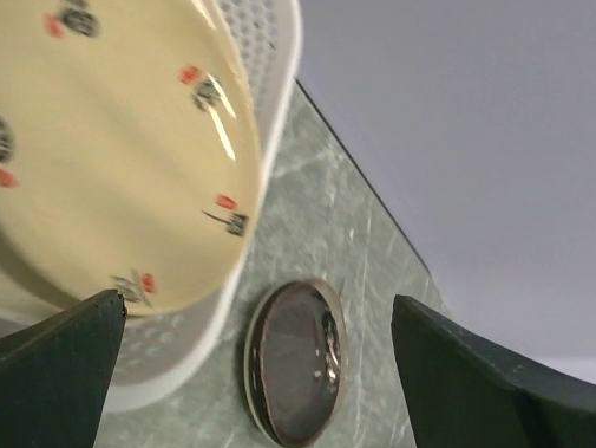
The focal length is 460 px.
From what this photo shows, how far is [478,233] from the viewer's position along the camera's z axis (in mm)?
704

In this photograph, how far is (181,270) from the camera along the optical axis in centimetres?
21.5

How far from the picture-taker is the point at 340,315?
0.502 metres

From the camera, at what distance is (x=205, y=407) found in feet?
1.137

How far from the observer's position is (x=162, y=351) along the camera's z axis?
0.234 metres

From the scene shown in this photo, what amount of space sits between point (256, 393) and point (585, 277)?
1.970ft

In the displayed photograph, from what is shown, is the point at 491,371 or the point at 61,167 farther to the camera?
the point at 61,167

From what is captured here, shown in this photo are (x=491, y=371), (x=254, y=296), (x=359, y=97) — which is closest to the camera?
(x=491, y=371)

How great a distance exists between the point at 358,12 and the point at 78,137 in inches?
13.71

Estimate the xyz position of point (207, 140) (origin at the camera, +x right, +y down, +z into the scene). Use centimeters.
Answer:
(-4.9, -4.5, 24.8)

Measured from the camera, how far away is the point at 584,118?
0.491 meters

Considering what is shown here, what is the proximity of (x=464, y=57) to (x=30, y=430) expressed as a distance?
1.584 ft

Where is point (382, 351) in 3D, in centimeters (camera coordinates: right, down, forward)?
(11.5, 17.4, 62.7)

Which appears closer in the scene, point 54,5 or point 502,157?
point 54,5

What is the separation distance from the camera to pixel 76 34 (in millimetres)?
190

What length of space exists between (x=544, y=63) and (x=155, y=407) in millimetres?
455

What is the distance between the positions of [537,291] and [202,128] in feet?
2.409

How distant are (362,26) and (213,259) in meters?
0.331

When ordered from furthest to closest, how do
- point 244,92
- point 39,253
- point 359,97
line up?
1. point 359,97
2. point 244,92
3. point 39,253

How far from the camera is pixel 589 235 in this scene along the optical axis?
643mm

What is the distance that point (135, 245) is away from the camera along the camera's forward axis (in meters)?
0.199

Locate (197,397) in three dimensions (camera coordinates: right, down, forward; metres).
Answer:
(-0.076, 0.132, 0.341)
